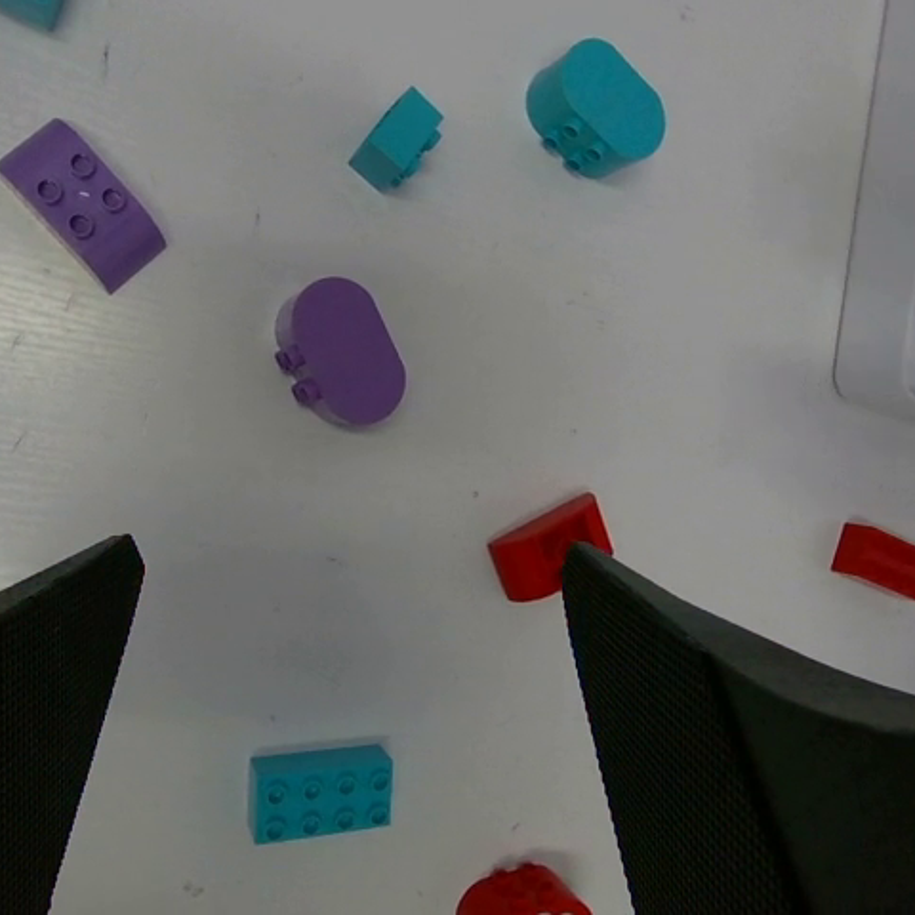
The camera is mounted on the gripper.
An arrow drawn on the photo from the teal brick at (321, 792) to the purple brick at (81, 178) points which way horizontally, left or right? Left
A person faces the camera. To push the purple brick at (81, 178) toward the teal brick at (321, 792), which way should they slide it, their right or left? Left
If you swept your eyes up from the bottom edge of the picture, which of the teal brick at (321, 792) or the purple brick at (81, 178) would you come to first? The teal brick
